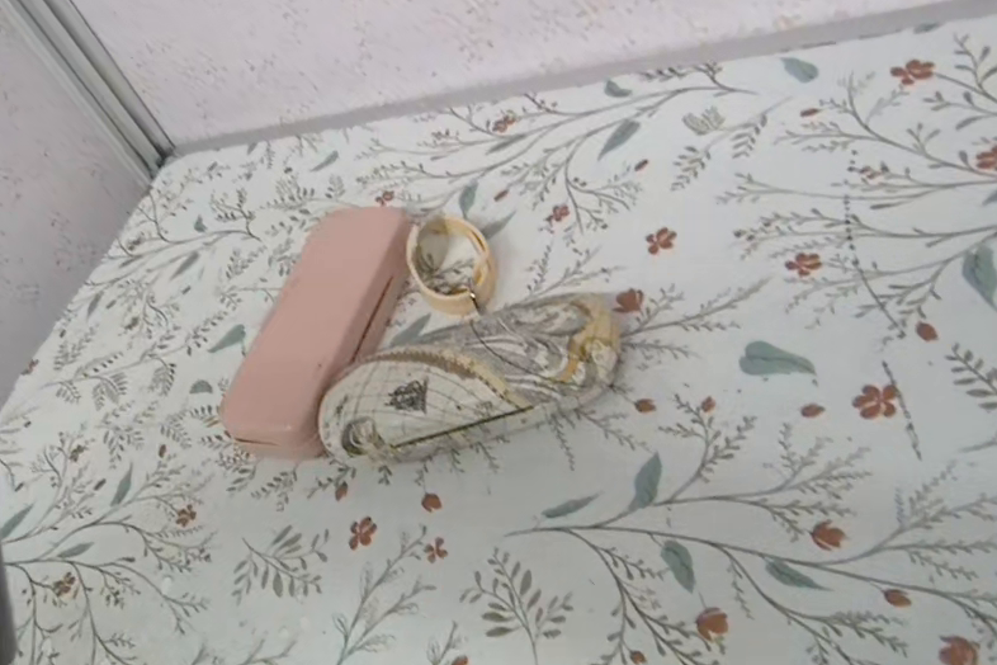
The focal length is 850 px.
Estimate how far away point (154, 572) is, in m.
0.49
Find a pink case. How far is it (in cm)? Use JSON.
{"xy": [336, 301], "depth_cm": 50.3}
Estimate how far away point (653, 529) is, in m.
0.36
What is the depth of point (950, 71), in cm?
42.5
